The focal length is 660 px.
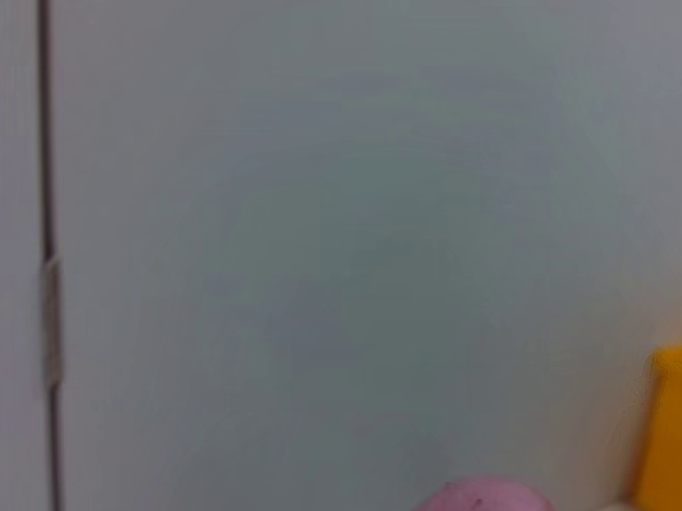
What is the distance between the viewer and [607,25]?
0.394 m

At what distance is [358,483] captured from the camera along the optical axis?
400 millimetres

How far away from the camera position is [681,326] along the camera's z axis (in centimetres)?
53.2

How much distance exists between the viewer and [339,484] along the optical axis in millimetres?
392

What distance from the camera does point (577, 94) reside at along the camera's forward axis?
398 mm

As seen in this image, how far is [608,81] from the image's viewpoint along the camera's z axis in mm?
408

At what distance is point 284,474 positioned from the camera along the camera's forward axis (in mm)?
369
